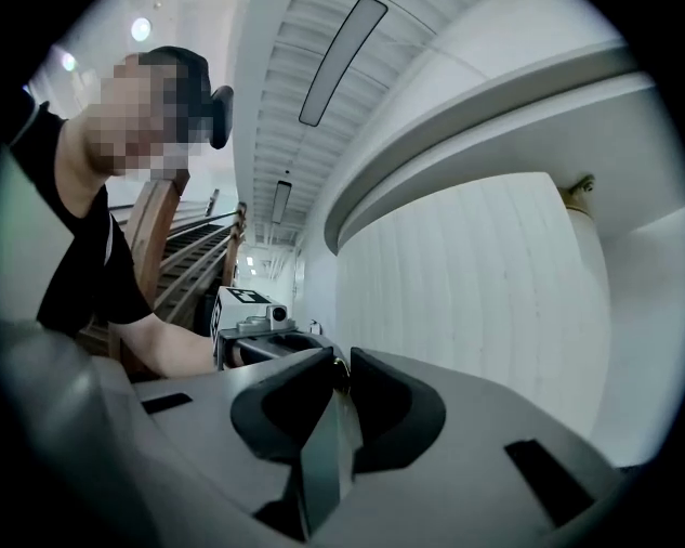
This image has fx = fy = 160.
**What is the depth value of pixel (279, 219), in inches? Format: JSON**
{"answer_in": 118.0}

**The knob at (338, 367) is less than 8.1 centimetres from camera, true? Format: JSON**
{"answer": false}

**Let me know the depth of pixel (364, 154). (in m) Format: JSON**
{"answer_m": 1.359}

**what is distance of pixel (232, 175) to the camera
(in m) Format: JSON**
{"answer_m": 4.221}

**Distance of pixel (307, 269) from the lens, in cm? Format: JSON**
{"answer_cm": 273.4}

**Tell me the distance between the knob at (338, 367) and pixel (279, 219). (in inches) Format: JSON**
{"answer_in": 131.5}

